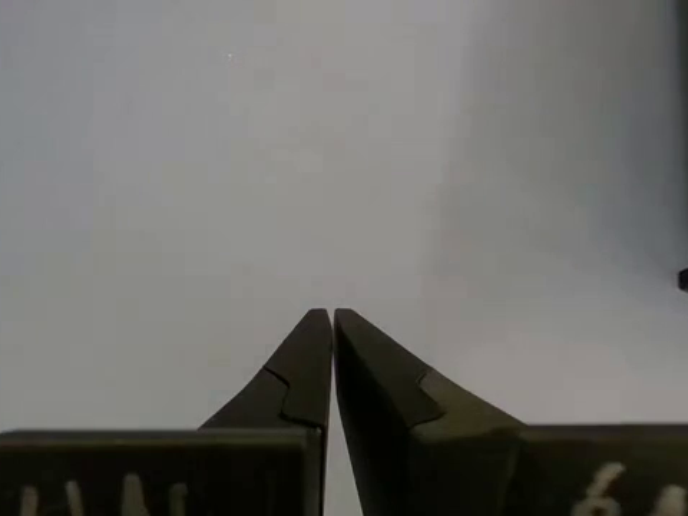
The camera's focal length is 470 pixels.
3D dist the spot at (427, 275) to the spot at (488, 384) (m): 0.057
distance from camera to the spot at (353, 152) (m): 0.256
the spot at (412, 164) to the spot at (608, 333) straight line (m): 0.131
viewer distance to the spot at (608, 333) (m): 0.249
